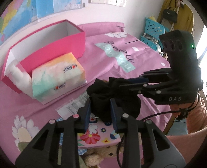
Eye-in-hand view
Input: Find the distance between the pink bedcover at (123, 58) and the camera. Use centimeters. Answer in JSON.
Output: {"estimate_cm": 26.4}
Input: Find the distance between the flowered pink tissue pack at (98, 135) and the camera. Use centimeters. Answer in JSON.
Output: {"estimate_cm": 9.5}
Input: Find the distance between the pastel tissue box at (58, 76) and the camera. Use centimeters. Answer in JSON.
Output: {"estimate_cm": 14.5}
Input: Find the distance between the black fabric scrunchie at (103, 94) and the camera. Use centimeters. Answer in JSON.
Output: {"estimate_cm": 12.5}
